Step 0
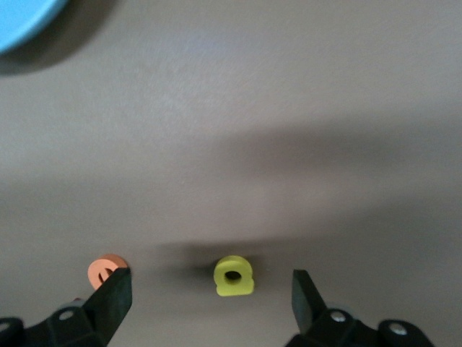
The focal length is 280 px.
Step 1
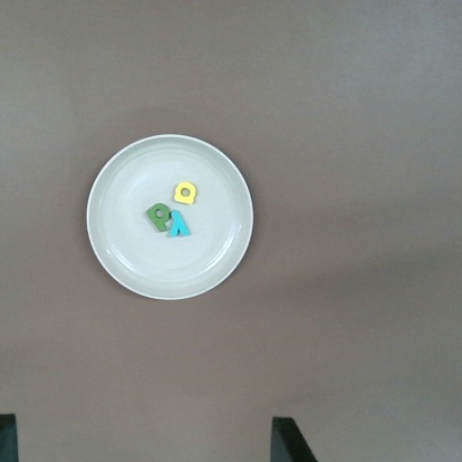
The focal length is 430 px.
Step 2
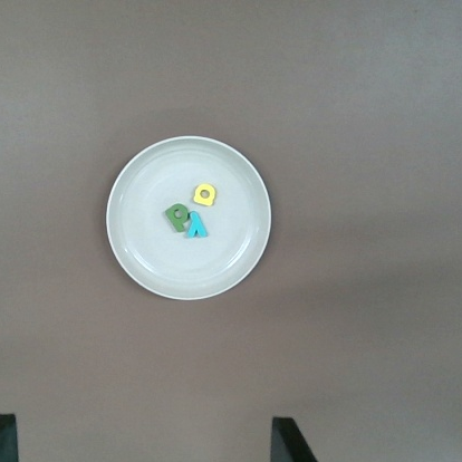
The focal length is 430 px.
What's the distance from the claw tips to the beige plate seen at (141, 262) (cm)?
39 cm
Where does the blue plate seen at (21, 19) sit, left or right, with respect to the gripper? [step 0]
left
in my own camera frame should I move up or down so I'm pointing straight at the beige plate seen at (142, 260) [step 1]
up
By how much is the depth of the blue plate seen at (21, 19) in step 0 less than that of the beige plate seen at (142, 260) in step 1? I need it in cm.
39 cm
